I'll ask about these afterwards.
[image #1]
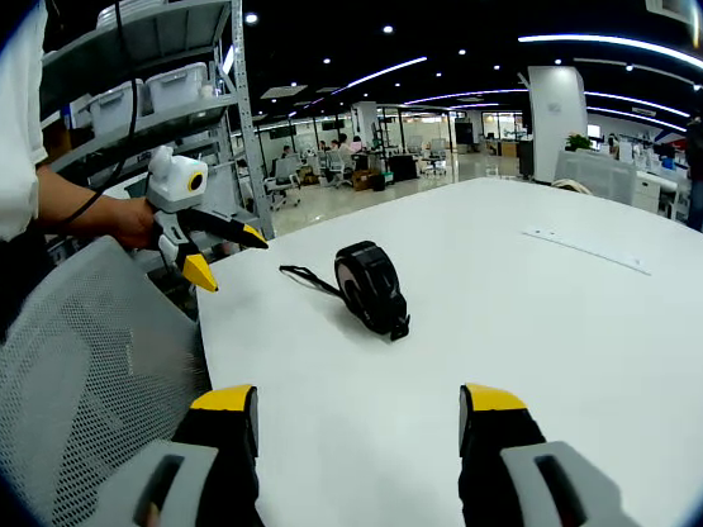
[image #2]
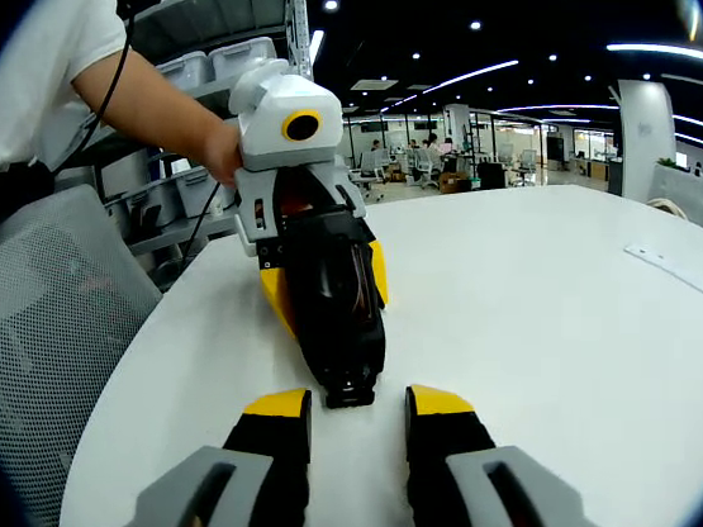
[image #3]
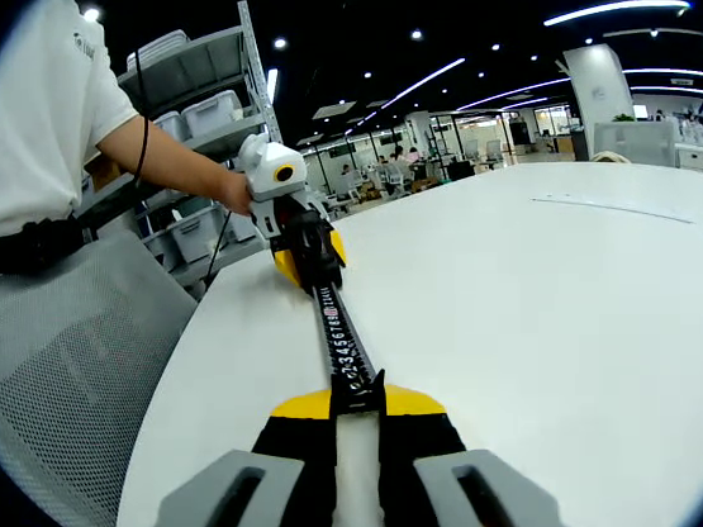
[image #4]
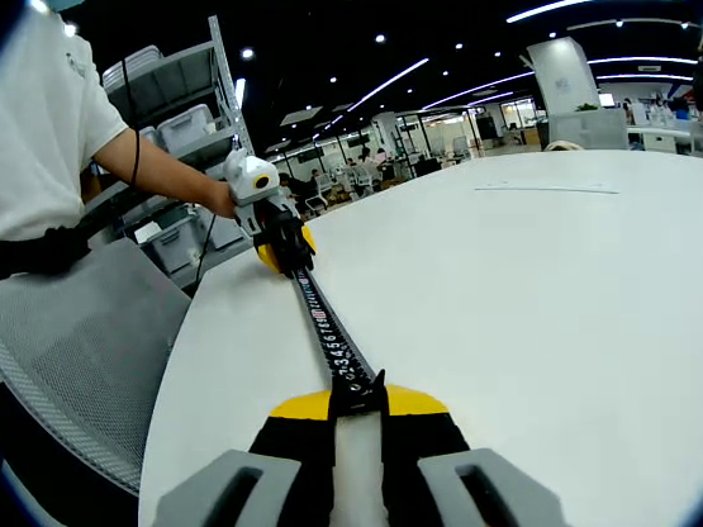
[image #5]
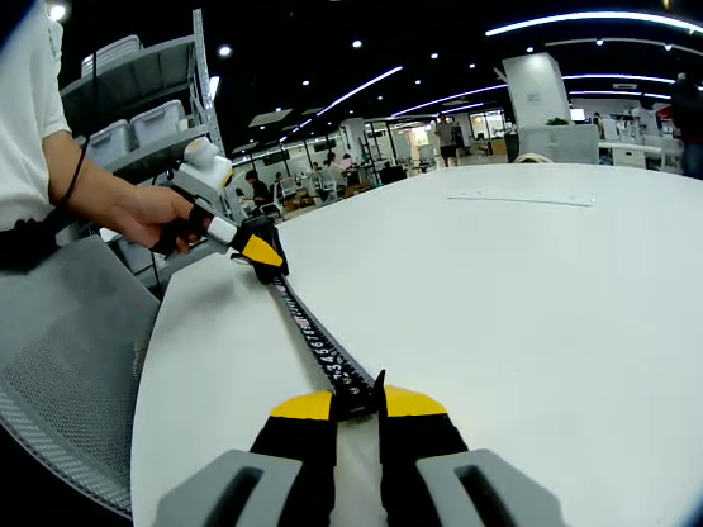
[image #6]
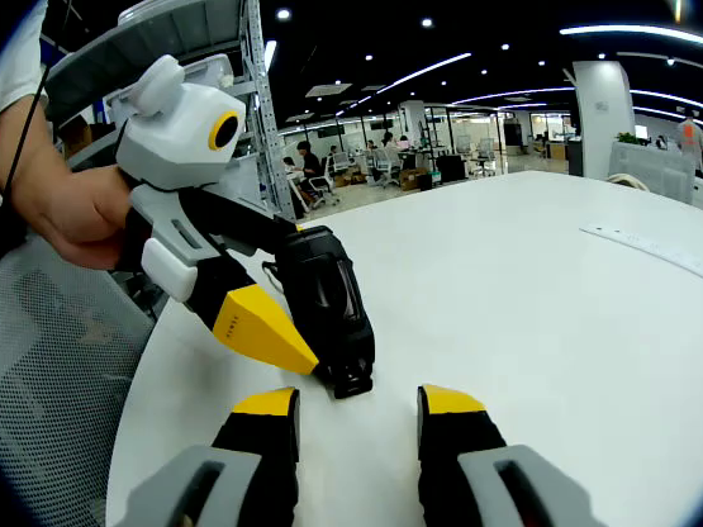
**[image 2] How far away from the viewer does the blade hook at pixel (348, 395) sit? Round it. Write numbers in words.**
twelve centimetres

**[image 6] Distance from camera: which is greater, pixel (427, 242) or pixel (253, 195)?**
pixel (253, 195)

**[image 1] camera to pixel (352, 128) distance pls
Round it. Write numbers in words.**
five hundred thirty-six centimetres

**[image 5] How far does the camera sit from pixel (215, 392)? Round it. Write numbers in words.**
sixteen centimetres

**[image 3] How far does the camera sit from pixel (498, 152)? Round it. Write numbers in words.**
four hundred sixty-nine centimetres

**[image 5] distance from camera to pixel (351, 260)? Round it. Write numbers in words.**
thirty-four centimetres

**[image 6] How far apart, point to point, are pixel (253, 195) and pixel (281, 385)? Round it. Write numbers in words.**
one hundred twelve centimetres

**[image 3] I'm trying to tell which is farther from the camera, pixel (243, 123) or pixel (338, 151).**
pixel (338, 151)

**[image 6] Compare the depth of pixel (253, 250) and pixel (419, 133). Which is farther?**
pixel (419, 133)

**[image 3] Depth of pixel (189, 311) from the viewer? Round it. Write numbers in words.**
thirty-eight centimetres

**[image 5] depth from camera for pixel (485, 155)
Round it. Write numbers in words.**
four hundred eighty-eight centimetres

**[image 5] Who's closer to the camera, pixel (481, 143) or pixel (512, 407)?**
pixel (512, 407)

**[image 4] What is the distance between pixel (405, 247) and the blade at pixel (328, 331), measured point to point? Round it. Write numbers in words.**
eighteen centimetres

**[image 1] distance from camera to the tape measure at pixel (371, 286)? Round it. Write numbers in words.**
twenty-six centimetres

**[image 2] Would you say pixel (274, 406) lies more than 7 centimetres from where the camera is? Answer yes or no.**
yes

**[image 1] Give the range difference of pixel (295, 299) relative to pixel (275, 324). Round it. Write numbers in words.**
five centimetres

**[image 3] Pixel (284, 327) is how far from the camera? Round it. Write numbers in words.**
twenty-four centimetres

